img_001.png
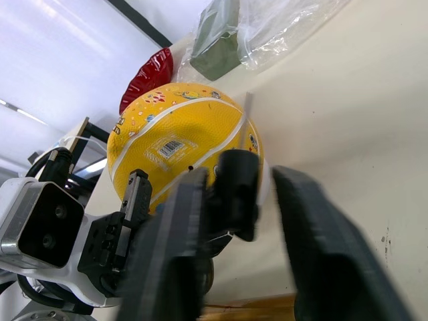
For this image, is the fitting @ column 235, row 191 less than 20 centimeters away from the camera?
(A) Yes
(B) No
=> (A)
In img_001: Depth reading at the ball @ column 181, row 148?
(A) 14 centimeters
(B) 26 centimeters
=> (B)
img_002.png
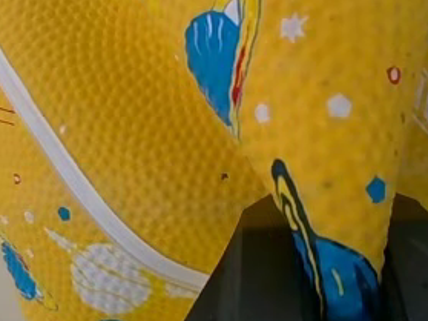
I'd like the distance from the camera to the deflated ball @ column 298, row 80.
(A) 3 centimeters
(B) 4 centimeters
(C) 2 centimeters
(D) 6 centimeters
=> (D)
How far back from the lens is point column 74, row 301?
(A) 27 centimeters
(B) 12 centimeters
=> (B)
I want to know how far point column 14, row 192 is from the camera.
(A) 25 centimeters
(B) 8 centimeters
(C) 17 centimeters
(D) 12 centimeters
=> (D)
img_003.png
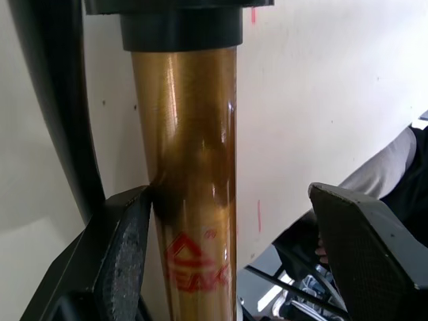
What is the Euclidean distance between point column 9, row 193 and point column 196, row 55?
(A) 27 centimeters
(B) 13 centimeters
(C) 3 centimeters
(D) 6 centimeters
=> (D)
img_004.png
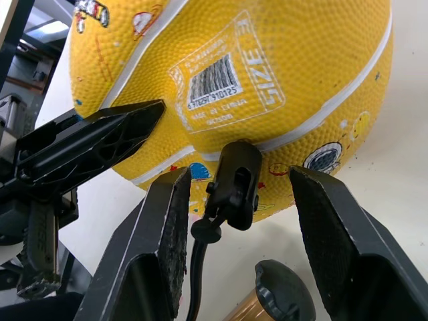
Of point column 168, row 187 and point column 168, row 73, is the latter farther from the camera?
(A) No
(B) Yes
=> (B)
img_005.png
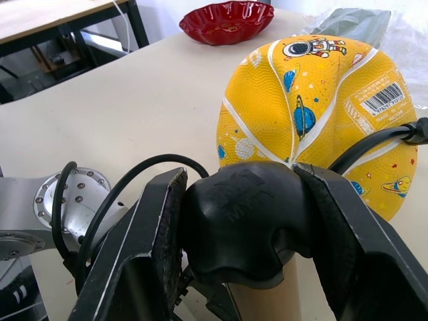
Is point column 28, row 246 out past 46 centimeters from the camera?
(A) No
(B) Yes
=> (A)
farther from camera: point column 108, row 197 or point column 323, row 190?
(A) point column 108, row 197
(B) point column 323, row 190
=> (A)
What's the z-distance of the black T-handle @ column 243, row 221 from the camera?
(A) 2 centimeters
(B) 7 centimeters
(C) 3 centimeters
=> (B)
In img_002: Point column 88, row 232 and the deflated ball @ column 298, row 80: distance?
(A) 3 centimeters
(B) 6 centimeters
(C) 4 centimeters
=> (B)
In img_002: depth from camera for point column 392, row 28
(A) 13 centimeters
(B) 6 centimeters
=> (B)
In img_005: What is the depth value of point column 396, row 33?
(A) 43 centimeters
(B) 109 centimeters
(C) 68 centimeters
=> (A)
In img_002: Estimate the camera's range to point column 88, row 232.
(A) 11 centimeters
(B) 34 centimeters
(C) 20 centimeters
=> (A)
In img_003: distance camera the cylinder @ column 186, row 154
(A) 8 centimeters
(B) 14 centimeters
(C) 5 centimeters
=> (A)
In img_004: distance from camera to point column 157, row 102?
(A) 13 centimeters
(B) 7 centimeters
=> (A)
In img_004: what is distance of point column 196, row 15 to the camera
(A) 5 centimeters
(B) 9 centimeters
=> (B)
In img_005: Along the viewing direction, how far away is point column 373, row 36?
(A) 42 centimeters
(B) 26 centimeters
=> (A)
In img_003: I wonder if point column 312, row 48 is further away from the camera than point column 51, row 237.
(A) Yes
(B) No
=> (A)
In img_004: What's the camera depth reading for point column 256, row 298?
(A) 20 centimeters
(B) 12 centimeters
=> (A)
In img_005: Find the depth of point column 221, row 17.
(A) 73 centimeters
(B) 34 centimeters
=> (A)
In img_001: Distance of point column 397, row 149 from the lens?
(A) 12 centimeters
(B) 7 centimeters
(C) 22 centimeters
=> (C)
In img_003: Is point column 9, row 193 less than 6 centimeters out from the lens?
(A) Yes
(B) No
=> (B)
